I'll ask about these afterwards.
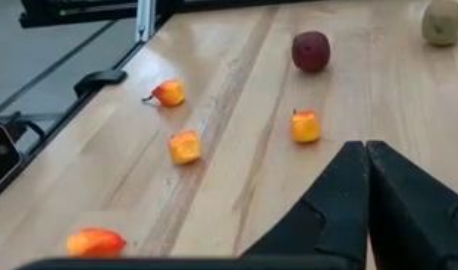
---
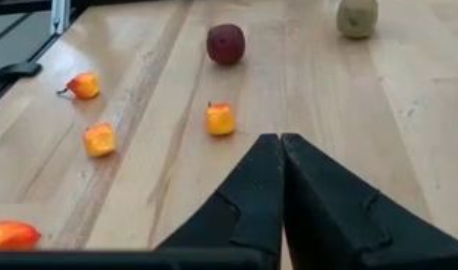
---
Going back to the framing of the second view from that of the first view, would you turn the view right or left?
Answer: right
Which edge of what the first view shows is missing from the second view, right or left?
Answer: left
